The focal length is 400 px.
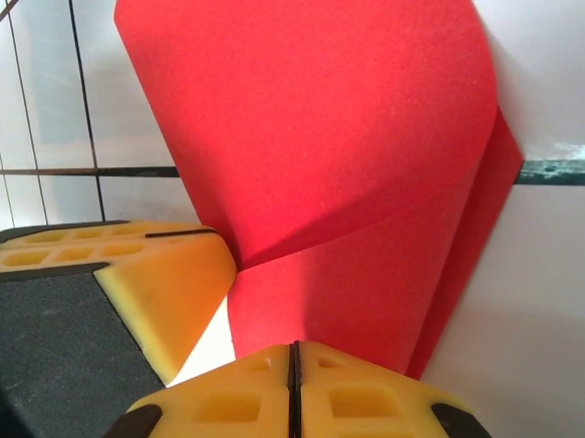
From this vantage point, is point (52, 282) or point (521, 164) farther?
point (52, 282)

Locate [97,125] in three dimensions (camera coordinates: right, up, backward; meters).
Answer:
(-0.089, 0.043, -0.178)

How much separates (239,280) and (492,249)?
0.240 feet

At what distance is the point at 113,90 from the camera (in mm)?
162

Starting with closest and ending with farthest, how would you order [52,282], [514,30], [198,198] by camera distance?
[514,30] < [52,282] < [198,198]

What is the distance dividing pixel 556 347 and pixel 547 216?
2.3 cm

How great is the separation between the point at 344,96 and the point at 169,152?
0.08m

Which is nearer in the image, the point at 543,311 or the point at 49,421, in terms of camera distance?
the point at 543,311

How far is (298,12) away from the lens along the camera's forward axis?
3.52 inches

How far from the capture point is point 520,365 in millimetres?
73

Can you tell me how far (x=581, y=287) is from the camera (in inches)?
2.51

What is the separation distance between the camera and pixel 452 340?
81 millimetres

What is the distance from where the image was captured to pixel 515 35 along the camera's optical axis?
6.4 cm

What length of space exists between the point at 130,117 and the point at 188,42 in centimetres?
5.2

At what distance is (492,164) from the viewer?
0.225ft

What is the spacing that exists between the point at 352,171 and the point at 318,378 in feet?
0.14

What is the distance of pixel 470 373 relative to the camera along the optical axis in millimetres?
79

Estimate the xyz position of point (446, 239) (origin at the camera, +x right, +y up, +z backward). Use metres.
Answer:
(0.029, -0.004, -0.076)

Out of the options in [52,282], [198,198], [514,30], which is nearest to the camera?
[514,30]

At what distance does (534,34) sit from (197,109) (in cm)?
9.0

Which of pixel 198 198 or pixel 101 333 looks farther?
pixel 198 198

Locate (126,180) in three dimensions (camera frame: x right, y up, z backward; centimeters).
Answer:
(-7.1, 1.6, -16.9)

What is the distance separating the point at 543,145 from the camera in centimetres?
6.4
